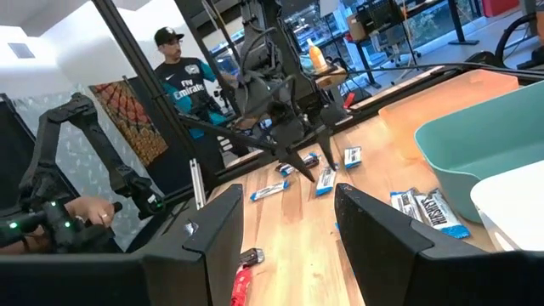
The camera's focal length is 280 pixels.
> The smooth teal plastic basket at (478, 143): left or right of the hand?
right
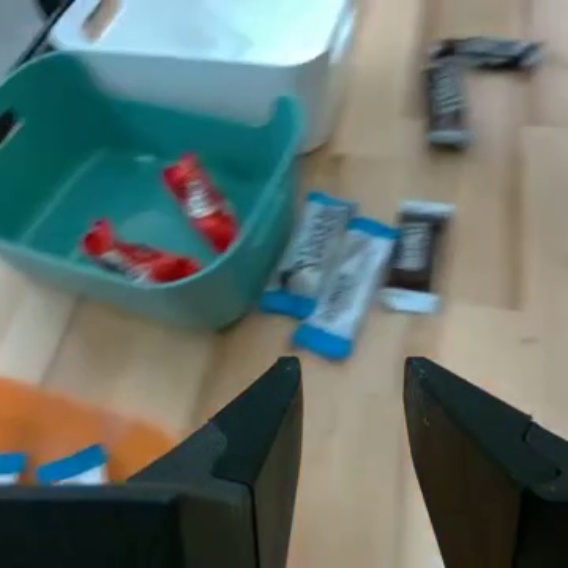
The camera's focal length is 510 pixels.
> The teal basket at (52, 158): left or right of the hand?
left
